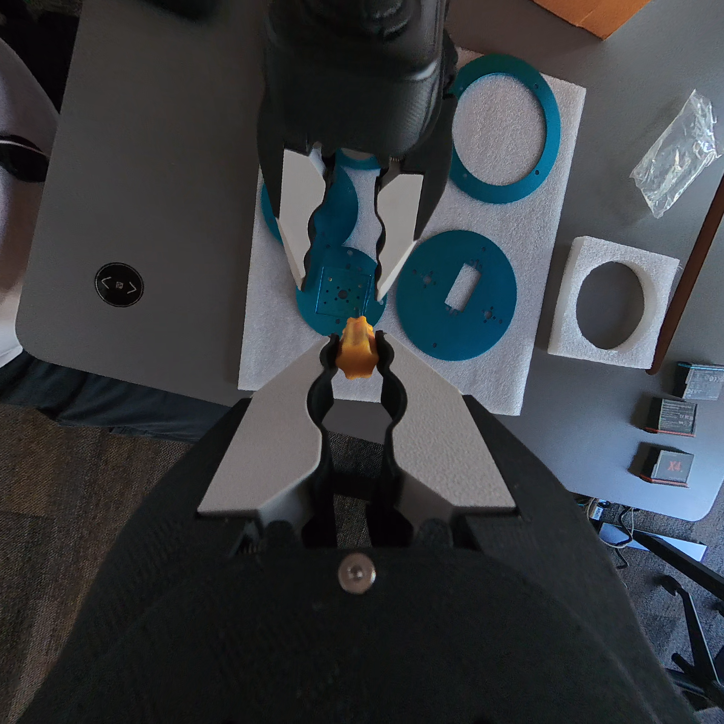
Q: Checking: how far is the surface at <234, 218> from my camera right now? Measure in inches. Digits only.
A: 10
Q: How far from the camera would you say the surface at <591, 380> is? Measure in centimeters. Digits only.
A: 33
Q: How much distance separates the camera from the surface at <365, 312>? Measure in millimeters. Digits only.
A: 273
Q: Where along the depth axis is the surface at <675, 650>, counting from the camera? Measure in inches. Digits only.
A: 54
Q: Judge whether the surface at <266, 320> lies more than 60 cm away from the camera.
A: No
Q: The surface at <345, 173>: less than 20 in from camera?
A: Yes
